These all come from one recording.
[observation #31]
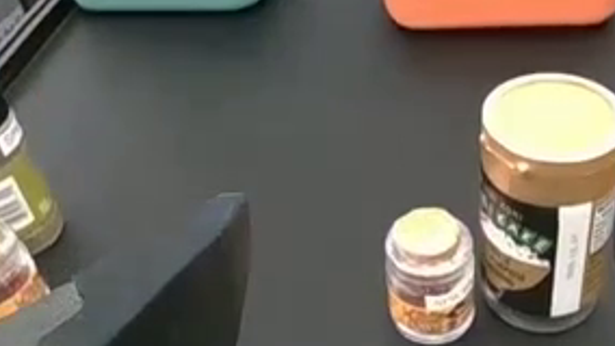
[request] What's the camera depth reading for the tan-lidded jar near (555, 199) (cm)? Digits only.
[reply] 27.4
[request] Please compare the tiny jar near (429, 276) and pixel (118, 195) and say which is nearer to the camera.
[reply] tiny jar near (429, 276)
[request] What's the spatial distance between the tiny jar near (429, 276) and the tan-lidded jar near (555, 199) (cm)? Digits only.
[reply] 6.7
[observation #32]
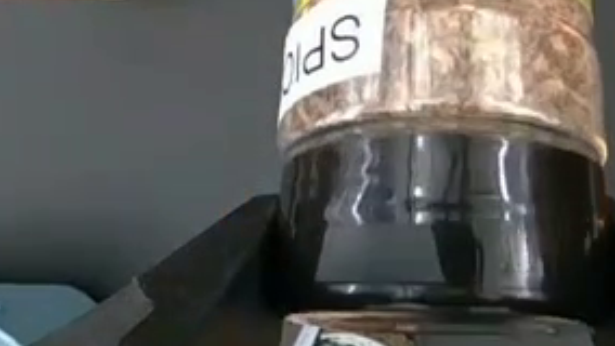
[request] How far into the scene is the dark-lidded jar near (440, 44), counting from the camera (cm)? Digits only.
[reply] 8.3
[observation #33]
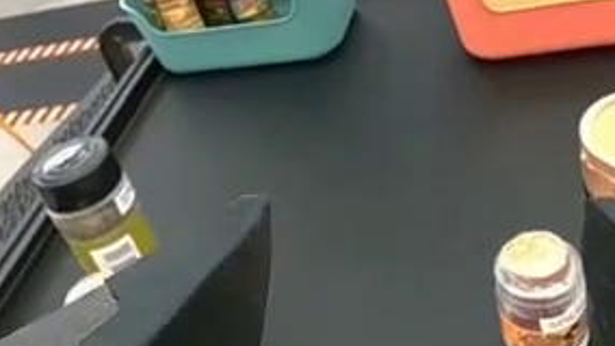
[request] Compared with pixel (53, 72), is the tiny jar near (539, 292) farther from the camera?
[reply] no
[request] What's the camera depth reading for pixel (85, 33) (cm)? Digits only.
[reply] 307.8
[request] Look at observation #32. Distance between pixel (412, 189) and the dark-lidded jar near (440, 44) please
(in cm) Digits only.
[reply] 1.8
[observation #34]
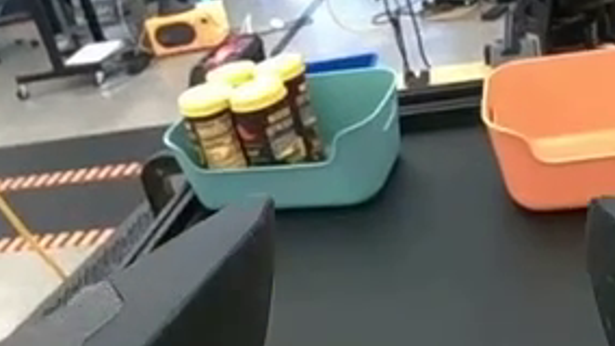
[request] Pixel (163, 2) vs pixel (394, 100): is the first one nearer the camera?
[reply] no
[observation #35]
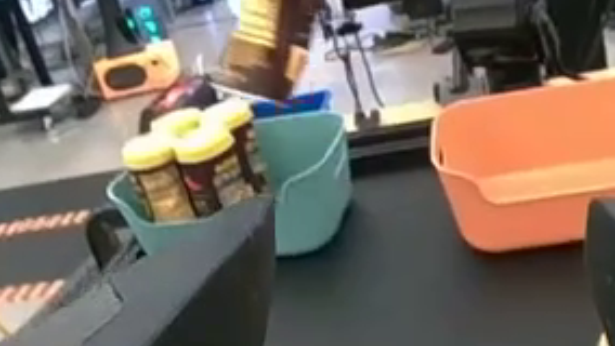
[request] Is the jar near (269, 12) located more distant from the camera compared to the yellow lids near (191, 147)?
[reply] no
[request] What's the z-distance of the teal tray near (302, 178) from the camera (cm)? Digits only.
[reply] 58.1
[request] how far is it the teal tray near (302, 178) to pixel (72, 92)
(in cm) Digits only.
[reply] 389.4
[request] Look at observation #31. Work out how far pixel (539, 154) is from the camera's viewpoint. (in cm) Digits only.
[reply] 26.6
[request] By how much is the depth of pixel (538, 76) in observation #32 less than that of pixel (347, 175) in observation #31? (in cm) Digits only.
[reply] 35.4
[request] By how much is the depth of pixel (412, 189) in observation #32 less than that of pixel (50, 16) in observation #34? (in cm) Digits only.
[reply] 409.1
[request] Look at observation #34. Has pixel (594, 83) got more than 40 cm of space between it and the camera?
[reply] yes
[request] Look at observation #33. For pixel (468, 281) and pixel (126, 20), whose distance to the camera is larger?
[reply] pixel (126, 20)
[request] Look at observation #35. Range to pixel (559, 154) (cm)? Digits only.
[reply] 61.9
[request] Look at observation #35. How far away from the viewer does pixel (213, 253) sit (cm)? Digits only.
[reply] 8.6
